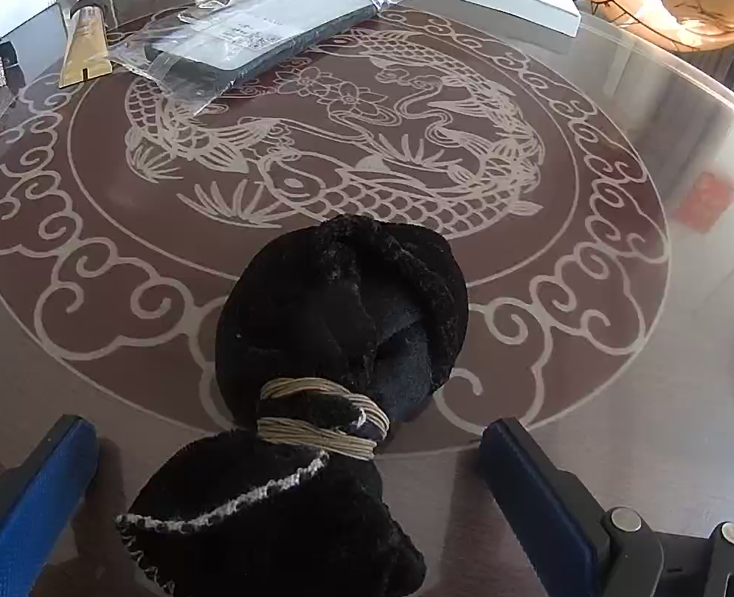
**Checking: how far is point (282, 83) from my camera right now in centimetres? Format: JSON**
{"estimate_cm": 21.1}

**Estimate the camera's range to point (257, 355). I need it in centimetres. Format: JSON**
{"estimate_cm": 9.3}

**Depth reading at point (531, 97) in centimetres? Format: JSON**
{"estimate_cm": 24.1}

